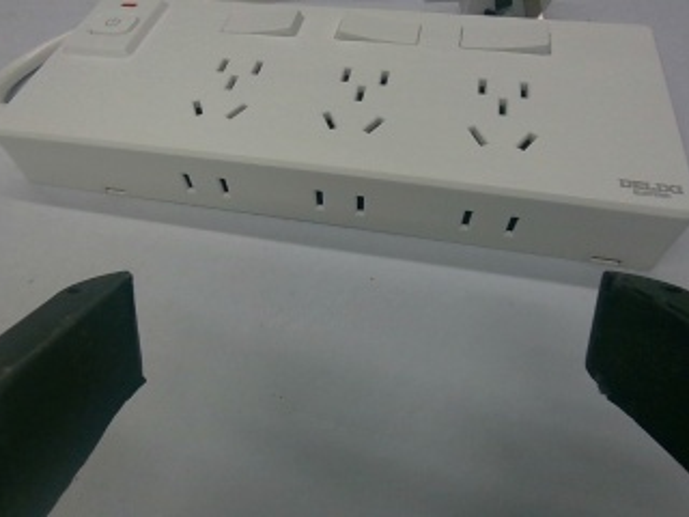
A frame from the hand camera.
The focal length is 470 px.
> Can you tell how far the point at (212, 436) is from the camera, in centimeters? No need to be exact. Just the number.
11
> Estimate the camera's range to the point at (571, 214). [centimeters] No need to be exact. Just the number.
13
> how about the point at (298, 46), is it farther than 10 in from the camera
no
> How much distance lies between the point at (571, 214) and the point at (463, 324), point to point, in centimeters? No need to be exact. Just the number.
4
